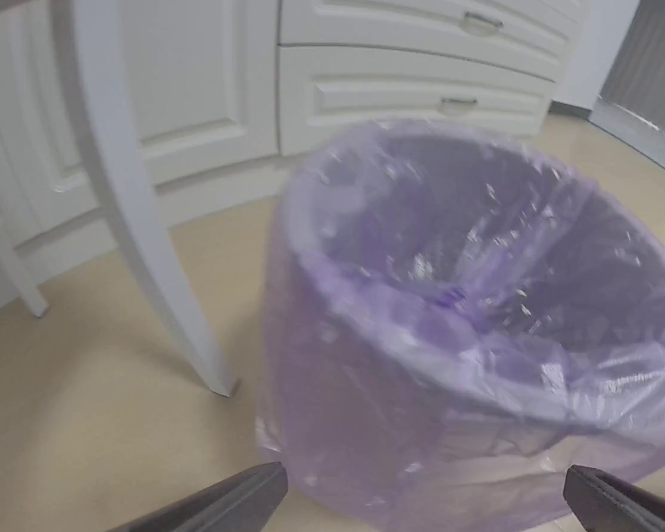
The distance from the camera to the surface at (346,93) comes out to 529 millimeters.
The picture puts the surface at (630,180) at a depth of 945 millimeters.
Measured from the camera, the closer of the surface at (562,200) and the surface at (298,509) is the surface at (562,200).
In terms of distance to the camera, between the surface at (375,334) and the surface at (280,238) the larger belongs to the surface at (280,238).
